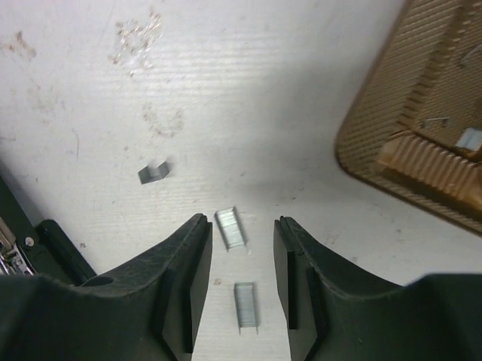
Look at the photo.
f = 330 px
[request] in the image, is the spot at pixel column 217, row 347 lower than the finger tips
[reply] Yes.
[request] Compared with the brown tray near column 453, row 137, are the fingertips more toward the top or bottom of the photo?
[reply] The fingertips are nearer the bottom of the photo than the brown tray near column 453, row 137.
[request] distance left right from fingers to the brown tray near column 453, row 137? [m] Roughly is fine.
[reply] Around 0.12 m right.
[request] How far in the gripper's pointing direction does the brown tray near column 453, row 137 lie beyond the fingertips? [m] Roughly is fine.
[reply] Looks like 0.06 m.
